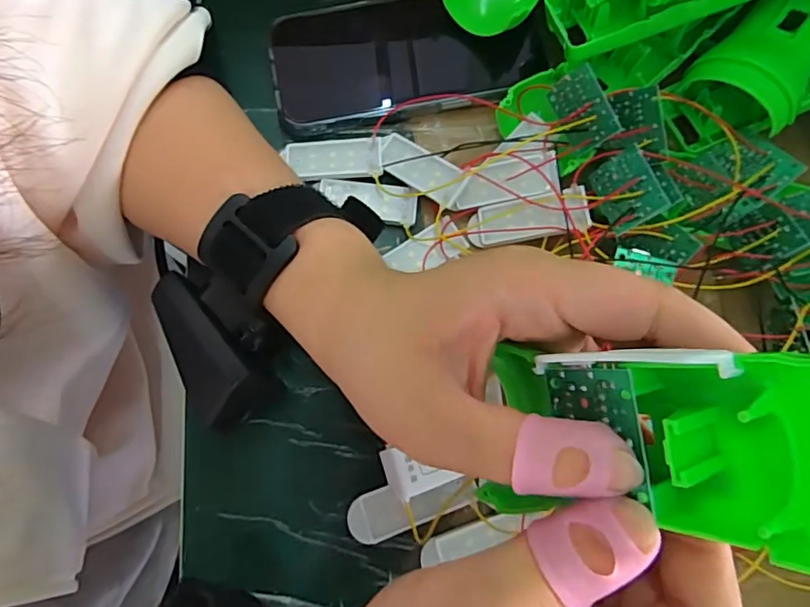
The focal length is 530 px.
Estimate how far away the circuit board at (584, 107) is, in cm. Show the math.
Edges: (565, 73), (602, 147)
Real size ≈ 3.9 cm
Size in pixels = √((602 − 565)² + (147 − 73)²) = 83 px
Distance from the camera = focal length × real size ÷ size in pixels = 530 × 3.9 ÷ 83 = 24.9 cm
